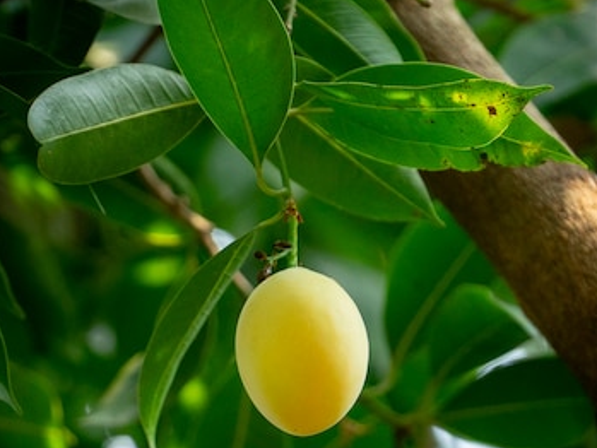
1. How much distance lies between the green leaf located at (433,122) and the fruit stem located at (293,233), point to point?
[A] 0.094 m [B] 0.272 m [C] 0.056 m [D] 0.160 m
C
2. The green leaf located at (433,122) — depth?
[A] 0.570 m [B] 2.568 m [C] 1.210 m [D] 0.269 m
A
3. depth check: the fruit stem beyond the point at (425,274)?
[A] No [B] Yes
A
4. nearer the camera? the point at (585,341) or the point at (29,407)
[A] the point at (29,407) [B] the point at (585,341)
B
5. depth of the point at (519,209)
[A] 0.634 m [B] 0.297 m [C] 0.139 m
A
